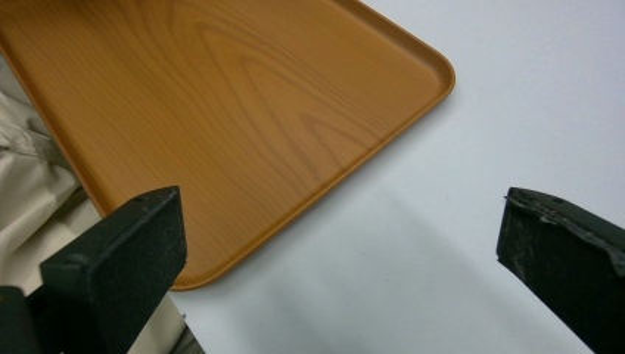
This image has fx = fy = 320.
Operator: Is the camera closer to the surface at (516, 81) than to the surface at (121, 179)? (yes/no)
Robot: no
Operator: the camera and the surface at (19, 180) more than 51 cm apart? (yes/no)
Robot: no
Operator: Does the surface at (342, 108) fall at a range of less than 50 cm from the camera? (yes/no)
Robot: yes
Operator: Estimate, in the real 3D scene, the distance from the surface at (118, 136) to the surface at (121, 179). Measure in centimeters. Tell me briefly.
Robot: The surface at (121, 179) lies at a distance from the surface at (118, 136) of about 3.7 cm.
